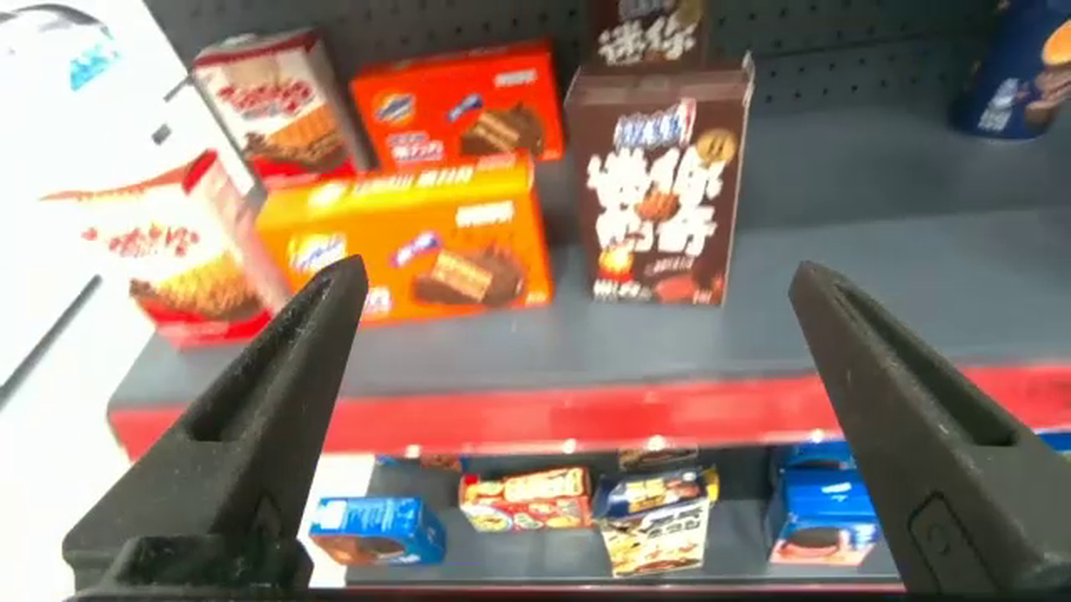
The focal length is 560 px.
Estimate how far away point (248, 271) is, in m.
0.368
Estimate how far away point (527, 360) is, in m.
0.360
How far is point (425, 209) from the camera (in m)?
0.330
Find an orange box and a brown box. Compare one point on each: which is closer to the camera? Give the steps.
Orange box: pixel (402, 243), depth: about 34.8 cm
Brown box: pixel (658, 184), depth: about 30.5 cm
Depths: 30.5 < 34.8
Closer: brown box
